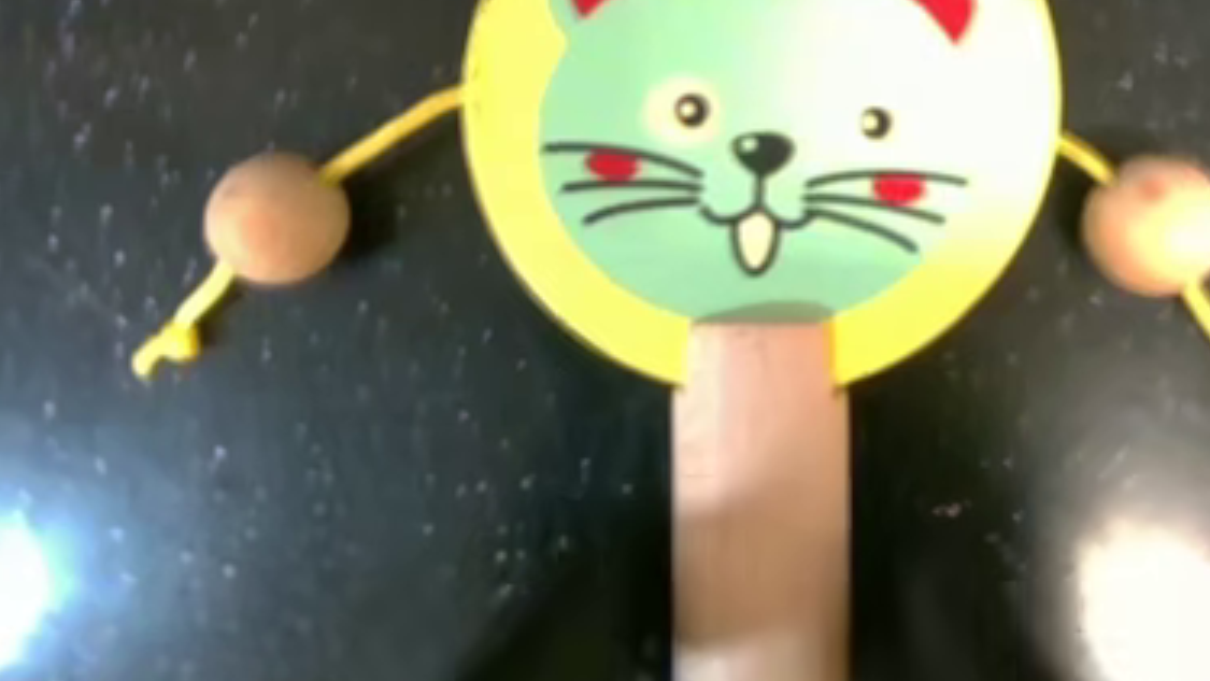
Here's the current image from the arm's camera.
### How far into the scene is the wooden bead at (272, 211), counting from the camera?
Estimated at 9.2 centimeters.

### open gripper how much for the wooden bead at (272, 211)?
Around 1.2 centimeters, I'd say.

